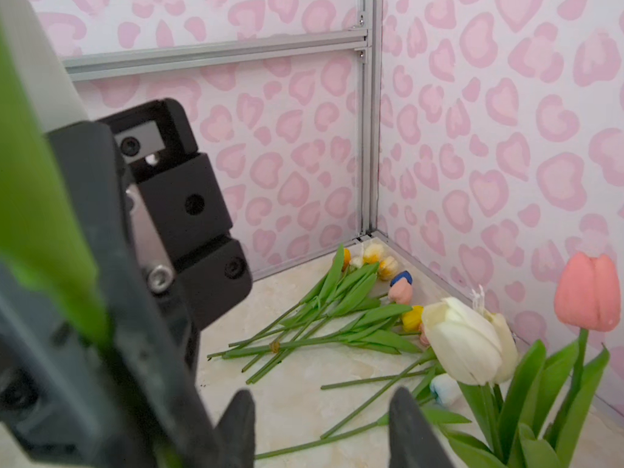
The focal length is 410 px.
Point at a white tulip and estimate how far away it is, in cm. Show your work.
Pixel: (461, 335)
Edges: (436, 355), (493, 327)
Size in pixels = sqrt((493 - 436)^2 + (355 - 327)^2) = 64 px
Physical size: about 3.4 cm
Distance from the camera = focal length * physical size / size in pixels = 410 * 3.4 / 64 = 21.8 cm
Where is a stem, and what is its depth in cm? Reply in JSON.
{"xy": [327, 385], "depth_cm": 56.0}
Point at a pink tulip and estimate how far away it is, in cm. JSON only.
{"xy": [586, 304], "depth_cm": 25.3}
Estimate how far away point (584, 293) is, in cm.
25.5
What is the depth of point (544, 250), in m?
0.580
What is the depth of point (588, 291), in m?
0.254
